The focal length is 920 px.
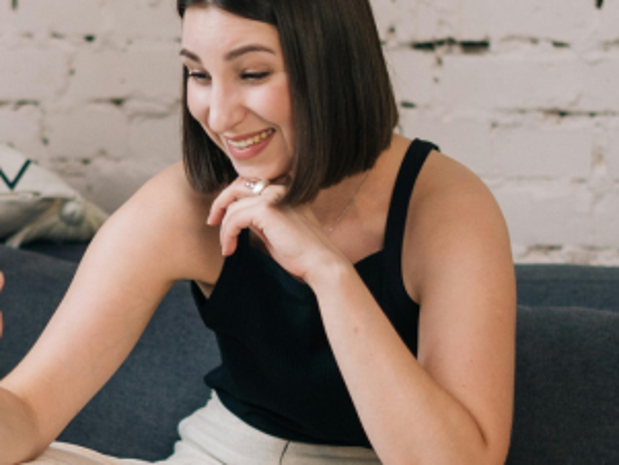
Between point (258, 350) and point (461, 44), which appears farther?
point (461, 44)

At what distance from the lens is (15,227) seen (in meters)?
1.58

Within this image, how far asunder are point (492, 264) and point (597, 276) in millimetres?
491

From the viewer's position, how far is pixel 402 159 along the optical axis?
1171mm

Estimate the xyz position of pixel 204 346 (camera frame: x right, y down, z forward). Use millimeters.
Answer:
(-155, 168, 1348)

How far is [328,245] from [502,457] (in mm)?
281

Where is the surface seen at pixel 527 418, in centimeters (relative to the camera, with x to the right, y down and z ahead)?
(29, 25, 127)

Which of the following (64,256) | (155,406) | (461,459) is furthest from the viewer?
(64,256)

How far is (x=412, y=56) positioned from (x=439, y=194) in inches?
27.1

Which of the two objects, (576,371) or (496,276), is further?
(576,371)

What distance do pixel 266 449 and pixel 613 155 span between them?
939mm

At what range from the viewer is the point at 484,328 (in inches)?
39.8

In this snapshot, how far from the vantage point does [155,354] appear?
135 centimetres

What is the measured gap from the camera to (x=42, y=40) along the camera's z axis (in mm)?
1782

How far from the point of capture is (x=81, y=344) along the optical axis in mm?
1072

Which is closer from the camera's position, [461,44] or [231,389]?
[231,389]

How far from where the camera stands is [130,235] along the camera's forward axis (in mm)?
1123

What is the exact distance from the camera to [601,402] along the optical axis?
4.15 ft

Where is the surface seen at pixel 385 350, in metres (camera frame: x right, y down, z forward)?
(0.07, 0.12, 0.94)

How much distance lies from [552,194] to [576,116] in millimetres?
147

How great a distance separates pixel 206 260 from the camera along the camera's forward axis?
1151 mm

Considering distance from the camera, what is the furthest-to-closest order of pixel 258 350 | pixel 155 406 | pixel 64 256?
pixel 64 256 → pixel 155 406 → pixel 258 350

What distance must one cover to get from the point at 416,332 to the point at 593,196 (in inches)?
30.2
